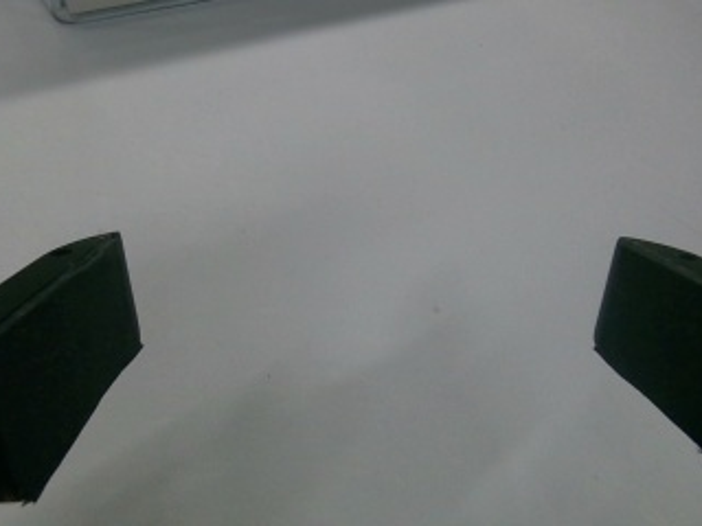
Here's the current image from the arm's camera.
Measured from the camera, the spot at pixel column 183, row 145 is 7 in away.
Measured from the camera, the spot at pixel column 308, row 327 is 6 in away.
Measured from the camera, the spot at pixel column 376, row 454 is 5 in away.
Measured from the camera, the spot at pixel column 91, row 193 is 6 in away.
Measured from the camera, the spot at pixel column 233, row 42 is 9 in away.
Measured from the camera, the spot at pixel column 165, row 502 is 4 in away.
